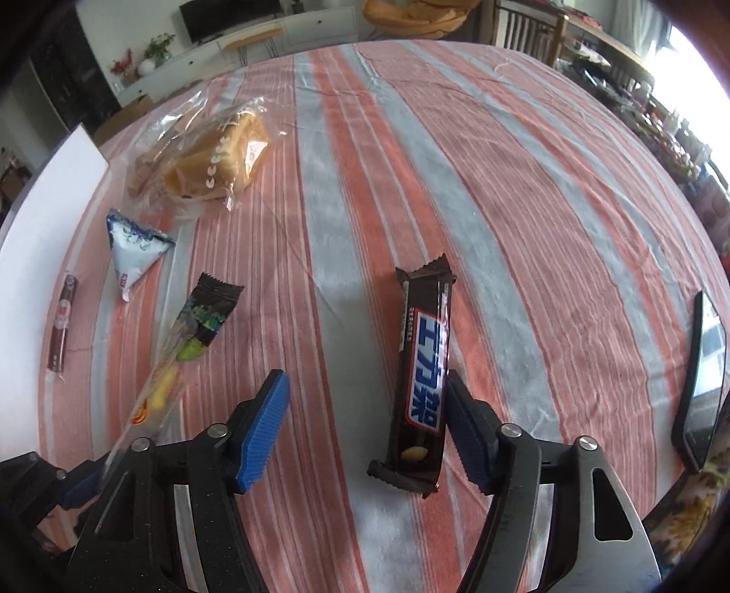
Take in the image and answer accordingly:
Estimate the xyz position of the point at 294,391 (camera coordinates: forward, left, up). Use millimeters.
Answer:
(123, 31, -41)

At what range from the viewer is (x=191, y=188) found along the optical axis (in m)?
0.145

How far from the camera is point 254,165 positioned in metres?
0.177

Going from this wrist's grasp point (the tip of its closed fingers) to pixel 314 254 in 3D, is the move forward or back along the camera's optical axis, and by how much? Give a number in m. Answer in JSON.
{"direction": "forward", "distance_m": 0.024}

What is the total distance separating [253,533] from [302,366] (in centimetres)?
9.1

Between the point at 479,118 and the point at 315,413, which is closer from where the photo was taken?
the point at 315,413

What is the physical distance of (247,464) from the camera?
0.212ft

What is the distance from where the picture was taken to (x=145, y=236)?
0.149 m

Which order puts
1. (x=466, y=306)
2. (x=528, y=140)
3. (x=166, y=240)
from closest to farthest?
(x=466, y=306) < (x=166, y=240) < (x=528, y=140)

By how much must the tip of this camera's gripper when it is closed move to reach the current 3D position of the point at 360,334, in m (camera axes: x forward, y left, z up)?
(0.003, 0.001, 0.021)

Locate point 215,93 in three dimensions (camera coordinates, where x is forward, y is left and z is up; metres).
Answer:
(0.299, 0.223, 0.319)

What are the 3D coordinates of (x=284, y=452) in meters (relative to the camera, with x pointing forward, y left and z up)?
(0.111, 0.034, -0.068)

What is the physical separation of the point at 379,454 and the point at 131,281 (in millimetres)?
190

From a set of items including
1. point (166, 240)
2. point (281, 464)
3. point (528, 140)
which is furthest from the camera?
point (528, 140)

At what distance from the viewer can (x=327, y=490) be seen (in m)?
0.103

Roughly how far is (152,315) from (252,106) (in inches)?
6.30

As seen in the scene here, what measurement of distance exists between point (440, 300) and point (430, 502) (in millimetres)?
90

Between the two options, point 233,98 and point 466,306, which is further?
point 233,98

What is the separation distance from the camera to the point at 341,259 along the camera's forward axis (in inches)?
5.91

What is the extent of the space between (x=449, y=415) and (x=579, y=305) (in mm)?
105

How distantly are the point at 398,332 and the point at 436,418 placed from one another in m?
0.046

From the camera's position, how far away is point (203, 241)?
167 millimetres

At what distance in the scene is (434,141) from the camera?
0.191 m

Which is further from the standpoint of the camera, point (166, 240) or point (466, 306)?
point (166, 240)

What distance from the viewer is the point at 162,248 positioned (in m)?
0.160

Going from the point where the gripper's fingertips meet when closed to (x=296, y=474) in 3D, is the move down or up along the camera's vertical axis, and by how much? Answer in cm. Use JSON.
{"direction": "down", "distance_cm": 4.1}

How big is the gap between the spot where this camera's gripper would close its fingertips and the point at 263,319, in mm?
59
